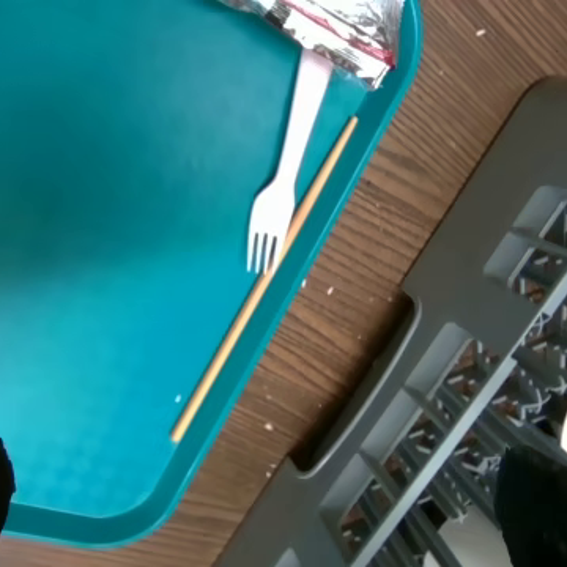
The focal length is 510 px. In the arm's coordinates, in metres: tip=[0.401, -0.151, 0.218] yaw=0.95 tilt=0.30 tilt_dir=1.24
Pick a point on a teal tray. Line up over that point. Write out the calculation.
Teal tray: at (13, 148)
Where the gripper would land: (145, 208)
Gap right in the image ≈ -0.065 m
Gap up in the image ≈ 0.034 m
Image right, in the arm's axes = (cos(yaw), sin(yaw)) = (cos(0.95), sin(0.95)) = (0.582, 0.813)
Image up, in the arm's axes = (-sin(yaw), cos(yaw)) = (-0.813, 0.582)
Move = gap right × image right + gap up × image up = -0.065 × (0.582, 0.813) + 0.034 × (-0.813, 0.582) = (-0.065, -0.033) m
Goal = tip + move = (0.401, -0.151) + (-0.065, -0.033) = (0.336, -0.184) m
Length of the move = √((-0.065)² + (-0.033)²) = 0.073 m
Lined up before the move (within 0.02 m)? 0.073 ≥ 0.02, so no
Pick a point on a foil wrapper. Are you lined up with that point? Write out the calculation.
Foil wrapper: at (345, 29)
Where the gripper would land: (145, 208)
Gap right in the image ≈ 0.099 m
Gap up in the image ≈ 0.093 m
Image right, in the arm's axes = (cos(yaw), sin(yaw)) = (cos(0.95), sin(0.95)) = (0.582, 0.813)
Image up, in the arm's axes = (-sin(yaw), cos(yaw)) = (-0.813, 0.582)
Move = gap right × image right + gap up × image up = 0.099 × (0.582, 0.813) + 0.093 × (-0.813, 0.582) = (-0.018, 0.135) m
Goal = tip + move = (0.401, -0.151) + (-0.018, 0.135) = (0.383, -0.016) m
Length of the move = √((-0.018)² + 0.135²) = 0.136 m
Lined up (within 0.02 m)? 0.136 ≥ 0.02, so no
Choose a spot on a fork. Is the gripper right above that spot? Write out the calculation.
Fork: at (273, 211)
Where the gripper would land: (145, 208)
Gap right in the image ≈ 0.075 m
Gap up in the image ≈ -0.004 m
Image right, in the arm's axes = (cos(yaw), sin(yaw)) = (cos(0.95), sin(0.95)) = (0.582, 0.813)
Image up, in the arm's axes = (-sin(yaw), cos(yaw)) = (-0.813, 0.582)
Move = gap right × image right + gap up × image up = 0.075 × (0.582, 0.813) + (-0.004) × (-0.813, 0.582) = (0.047, 0.059) m
Goal = tip + move = (0.401, -0.151) + (0.047, 0.059) = (0.448, -0.092) m
Length of the move = √(0.047² + 0.059²) = 0.075 m
Lined up (within 0.02 m)? 0.075 ≥ 0.02, so no
